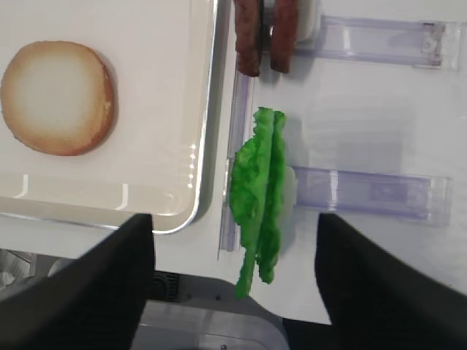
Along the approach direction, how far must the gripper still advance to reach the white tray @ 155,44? Approx. 8.7 inches
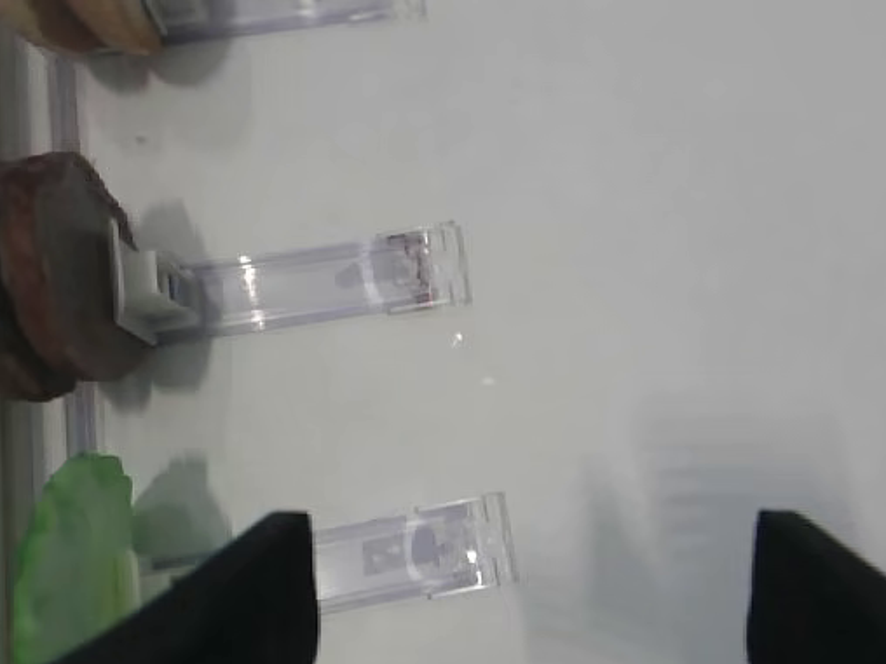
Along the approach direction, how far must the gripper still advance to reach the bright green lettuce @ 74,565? Approx. 5.2 inches
